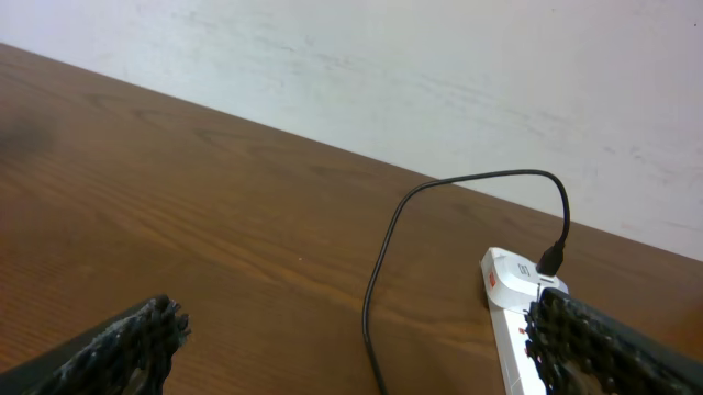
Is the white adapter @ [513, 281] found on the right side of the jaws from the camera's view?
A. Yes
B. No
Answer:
A
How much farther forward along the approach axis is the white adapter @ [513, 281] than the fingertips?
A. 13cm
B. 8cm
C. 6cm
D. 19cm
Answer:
D
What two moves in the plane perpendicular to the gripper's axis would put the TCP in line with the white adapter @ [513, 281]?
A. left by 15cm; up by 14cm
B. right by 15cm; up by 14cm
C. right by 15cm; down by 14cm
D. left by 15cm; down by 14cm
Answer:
C
